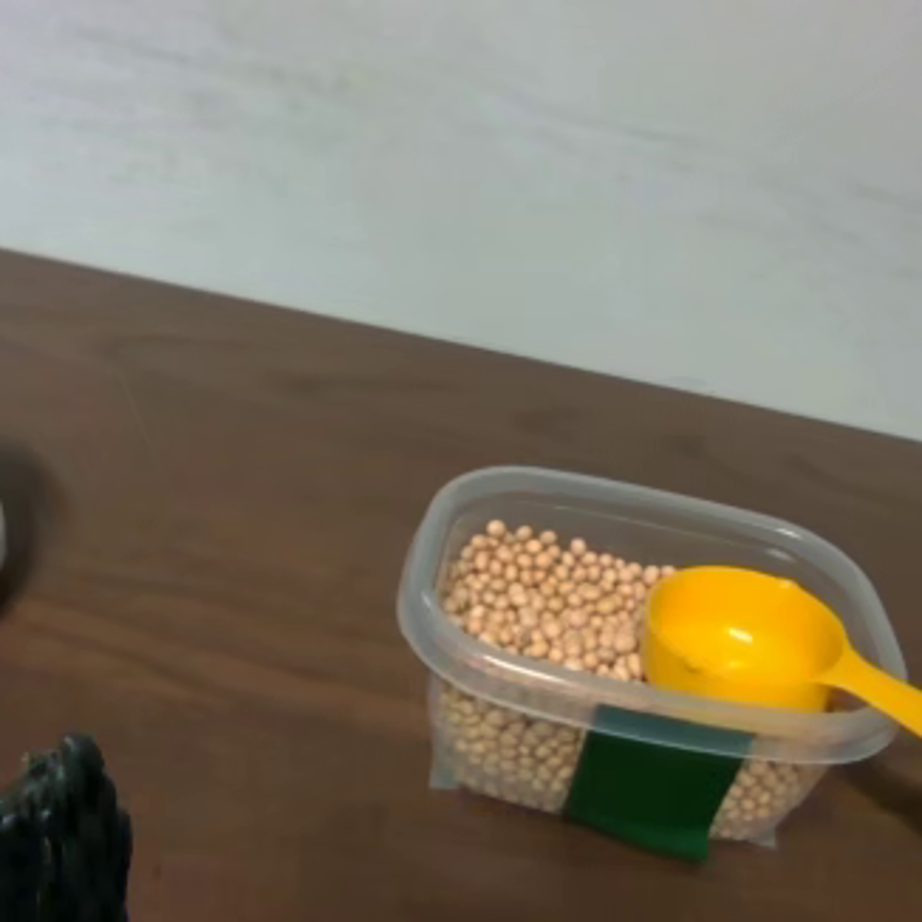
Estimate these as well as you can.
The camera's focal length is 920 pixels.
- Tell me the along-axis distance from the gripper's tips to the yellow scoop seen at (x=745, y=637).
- 7.2 inches
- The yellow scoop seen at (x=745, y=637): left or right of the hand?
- right
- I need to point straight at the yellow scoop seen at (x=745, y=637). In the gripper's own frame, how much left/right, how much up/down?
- right by 2.3 inches / down by 3.6 inches
